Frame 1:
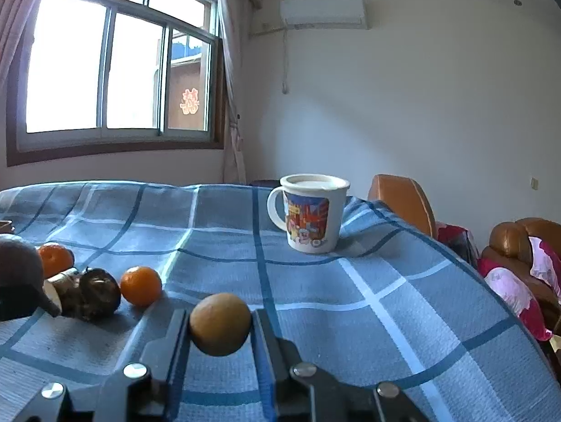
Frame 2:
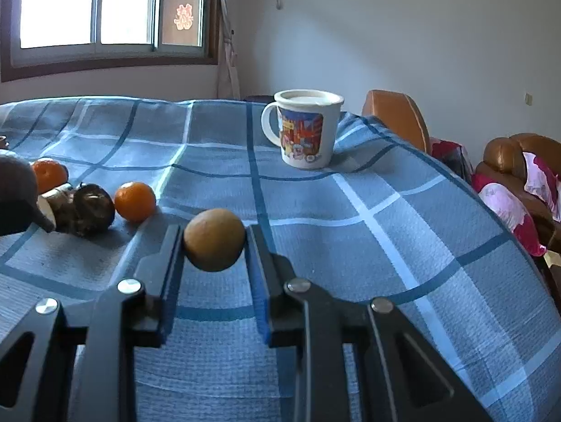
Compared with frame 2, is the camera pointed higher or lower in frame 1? higher
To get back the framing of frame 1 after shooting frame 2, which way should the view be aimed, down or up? up
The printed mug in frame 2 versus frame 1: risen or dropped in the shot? risen
